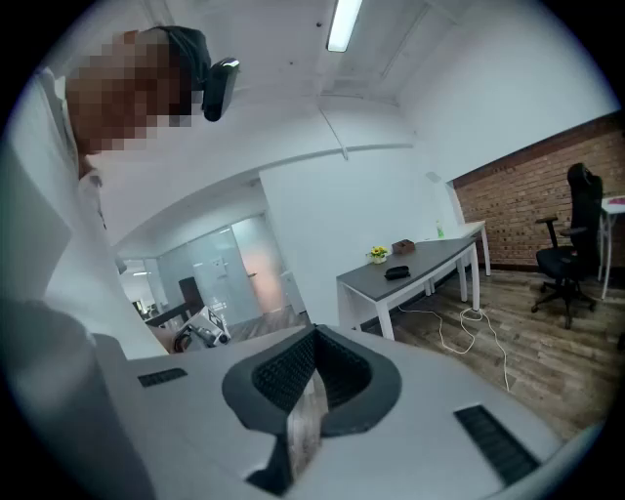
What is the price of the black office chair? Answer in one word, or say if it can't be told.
Unknown
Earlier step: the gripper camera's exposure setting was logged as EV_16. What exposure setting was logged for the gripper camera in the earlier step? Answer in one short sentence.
The logged exposure setting was EV_16.
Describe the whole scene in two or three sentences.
This is a wide fisheye view of an office-like room with white walls, a brick-patterned wall section and a wood-look floor. A person in white with a blurred face leans in on the left, and a table with yellow flowers and a few small items stands near the middle. A black office chair is on the right, and a white cable lies on the floor.
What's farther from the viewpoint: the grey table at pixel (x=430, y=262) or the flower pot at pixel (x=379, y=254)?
the flower pot
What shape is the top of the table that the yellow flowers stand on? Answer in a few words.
A long rectangle
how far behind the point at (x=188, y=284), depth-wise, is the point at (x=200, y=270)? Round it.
1.8 m
